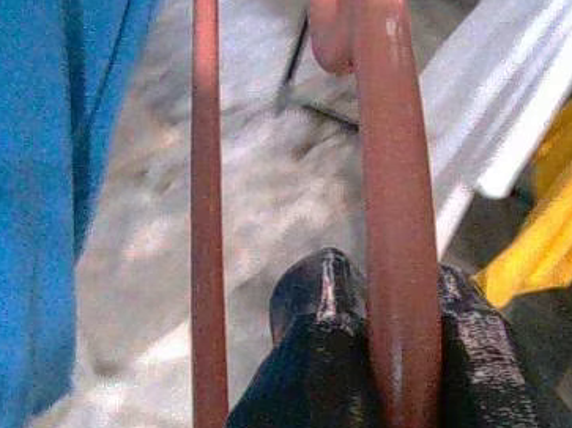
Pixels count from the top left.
Where along the depth axis is the spot at (x=372, y=252), counting from the camera? Give it in millimeters. Tell me briefly.
Depth: 71 millimeters.
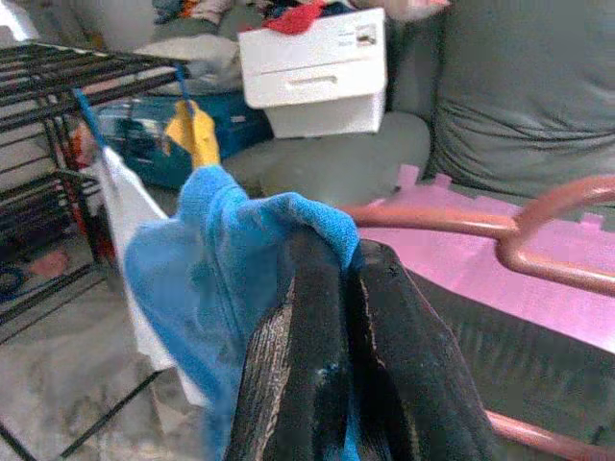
Where along the depth axis is the spot at (x=363, y=289), counting from the camera? Give it in millimeters. Tell me briefly.
Depth: 70 millimeters.
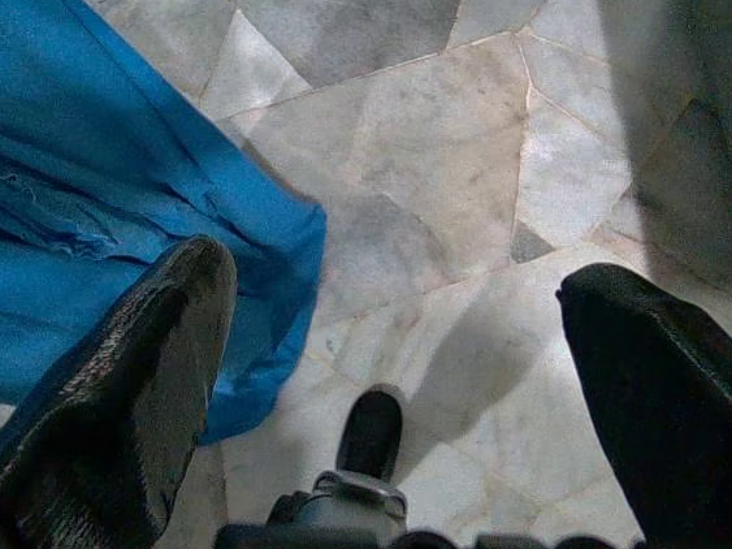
Where along the depth axis is the spot at (x=333, y=39), counting from the camera? Give it in millimeters. Tell me briefly.
Depth: 747 millimeters.
